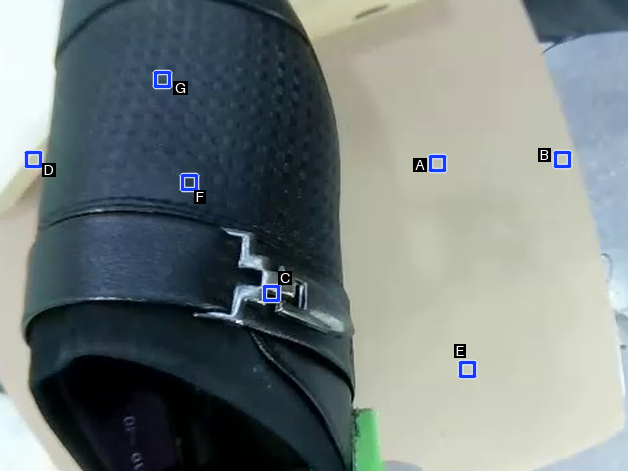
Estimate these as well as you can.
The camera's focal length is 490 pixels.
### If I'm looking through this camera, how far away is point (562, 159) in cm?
Approx. 34.8 centimeters.

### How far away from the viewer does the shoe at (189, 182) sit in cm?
Approx. 10.1 centimeters.

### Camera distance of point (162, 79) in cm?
Approx. 10.8 centimeters.

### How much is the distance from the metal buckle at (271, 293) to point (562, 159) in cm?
Approx. 32.8 centimeters.

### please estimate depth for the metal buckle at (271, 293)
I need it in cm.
Approx. 9.8 centimeters.

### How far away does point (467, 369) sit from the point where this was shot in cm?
Approx. 39.1 centimeters.

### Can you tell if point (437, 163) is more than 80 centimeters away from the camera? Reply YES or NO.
NO.

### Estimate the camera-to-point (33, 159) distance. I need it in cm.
Approx. 32.5 centimeters.

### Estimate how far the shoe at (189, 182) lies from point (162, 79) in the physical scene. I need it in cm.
Approx. 2.8 centimeters.

